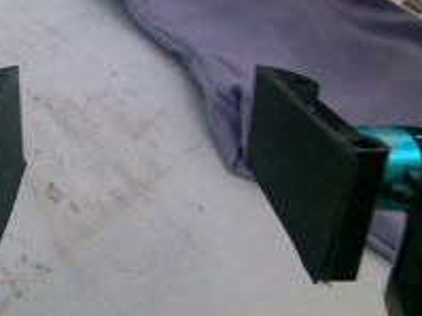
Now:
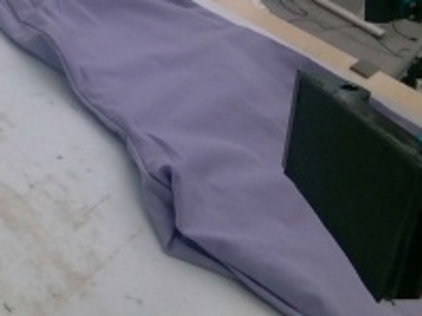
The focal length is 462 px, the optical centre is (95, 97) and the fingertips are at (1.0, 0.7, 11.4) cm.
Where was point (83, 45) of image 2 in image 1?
out of view
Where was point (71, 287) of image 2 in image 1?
[133, 192]
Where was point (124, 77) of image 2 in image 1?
[184, 0]
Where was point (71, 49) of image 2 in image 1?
out of view
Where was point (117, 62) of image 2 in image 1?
out of view
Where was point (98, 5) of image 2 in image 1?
out of view
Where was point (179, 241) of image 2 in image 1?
[239, 157]
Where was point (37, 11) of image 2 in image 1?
out of view
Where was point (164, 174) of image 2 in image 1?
[233, 94]
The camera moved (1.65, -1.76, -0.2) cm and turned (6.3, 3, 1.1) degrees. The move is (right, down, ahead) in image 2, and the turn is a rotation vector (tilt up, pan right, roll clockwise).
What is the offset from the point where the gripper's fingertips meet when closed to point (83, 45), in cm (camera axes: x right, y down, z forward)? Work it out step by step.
Match in image 1: out of view, so can't triangulate
Depth ≈ 31.4 cm
Right of the camera = (x - centre x) * depth / focal length = (83 - 95) * 31.4 / 462 = -0.8 cm
Down from the camera = (y - centre y) * depth / focal length = (45 - 97) * 31.4 / 462 = -3.5 cm
Offset = (right, down, depth) - fingertips = (-0.8, -3.5, 31.4) - (1.0, 0.7, 11.4) = (-1.8, -4.2, 20.0) cm
Between the fingers? no
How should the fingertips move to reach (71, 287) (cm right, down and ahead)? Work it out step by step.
Match in image 1: (133, 192)
Lens distortion: small
Corrected for the turn = (133, 192) rotated by (-6.3, -3, -1.1) degrees = (112, 245)
Shift in y = 245 - 287 = -42 px
Pixels from centre = 245 - 97 = 148 px
Depth = (focal length * move down - pixels from centre * move ahead) / shift = (462 * (-1.76) - 148 * (-0.2)) / (-42) = (-813.12 - (-29.6)) / (-42) = -783.52 / (-42) = 18.7 cm
Right of the camera = (x - centre x) * depth / focal length = (71 - 95) * 18.7 / 462 = -1.0 cm
Down from the camera = (y - centre y) * depth / focal length = (287 - 97) * 18.7 / 462 = 7.7 cm
Offset = (right, down, depth) - fingertips = (-1.0, 7.7, 18.7) - (1.0, 0.7, 11.4) = (-2.0, 7.0, 7.3) cm
Between the fingers? no
